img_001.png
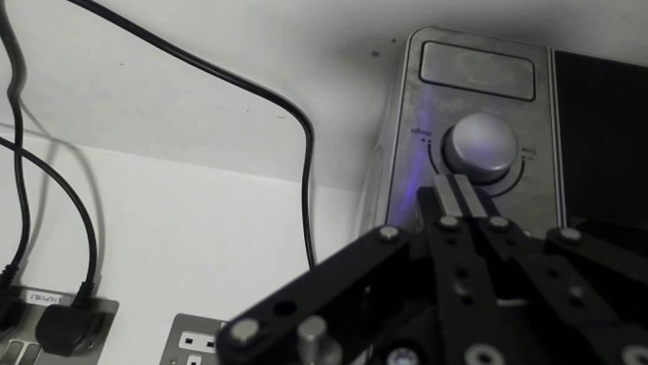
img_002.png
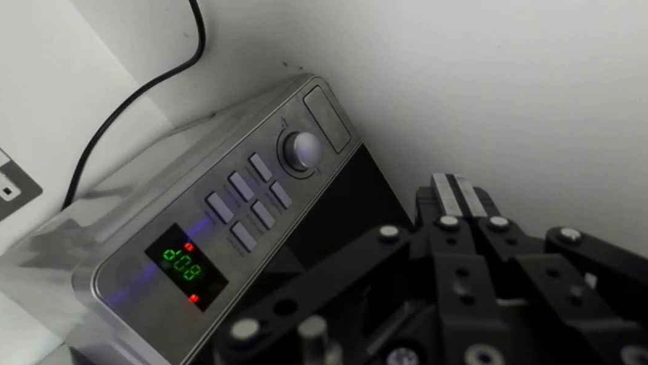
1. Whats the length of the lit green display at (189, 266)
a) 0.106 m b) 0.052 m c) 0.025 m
b) 0.052 m
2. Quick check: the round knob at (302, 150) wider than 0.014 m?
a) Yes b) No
a) Yes
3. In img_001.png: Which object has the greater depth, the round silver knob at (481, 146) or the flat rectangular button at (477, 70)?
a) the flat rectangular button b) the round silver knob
a) the flat rectangular button
